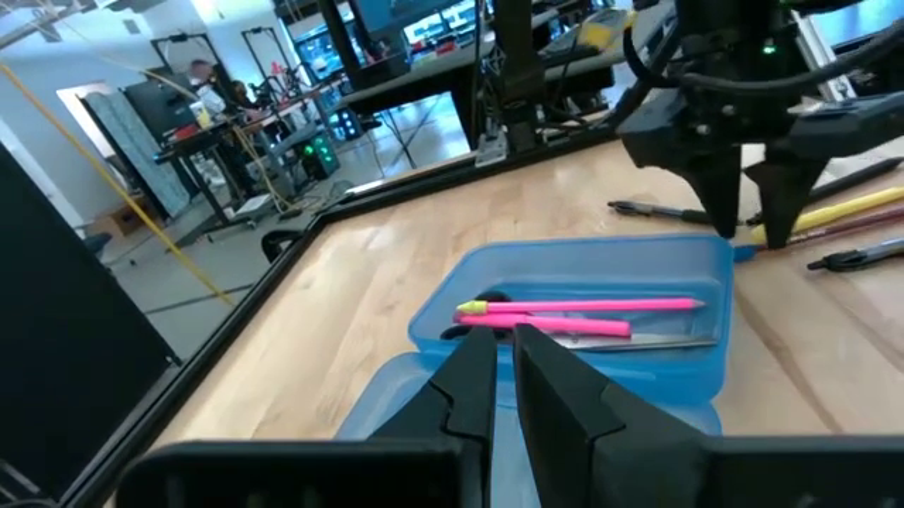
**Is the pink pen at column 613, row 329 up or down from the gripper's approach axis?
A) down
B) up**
A

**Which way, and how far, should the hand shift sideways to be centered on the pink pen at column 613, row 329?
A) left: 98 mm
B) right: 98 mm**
B

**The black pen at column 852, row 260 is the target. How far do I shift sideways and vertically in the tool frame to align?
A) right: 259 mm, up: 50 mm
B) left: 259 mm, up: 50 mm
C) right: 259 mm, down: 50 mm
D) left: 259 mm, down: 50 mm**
C

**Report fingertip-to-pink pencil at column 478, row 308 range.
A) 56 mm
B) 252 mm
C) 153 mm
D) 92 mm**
B

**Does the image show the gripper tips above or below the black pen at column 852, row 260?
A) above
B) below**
B

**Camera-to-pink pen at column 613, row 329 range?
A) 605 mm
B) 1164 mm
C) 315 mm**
C

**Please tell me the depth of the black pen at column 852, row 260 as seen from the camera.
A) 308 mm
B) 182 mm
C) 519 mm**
A

